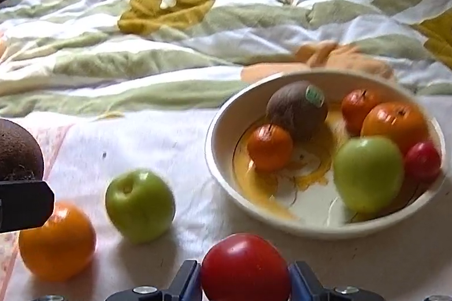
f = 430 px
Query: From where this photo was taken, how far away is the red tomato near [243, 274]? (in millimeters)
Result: About 131 mm.
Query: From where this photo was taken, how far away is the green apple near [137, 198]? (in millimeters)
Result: About 300 mm.
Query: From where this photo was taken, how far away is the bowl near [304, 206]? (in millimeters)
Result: About 329 mm.
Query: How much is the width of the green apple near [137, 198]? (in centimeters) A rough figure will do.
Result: About 5 cm.
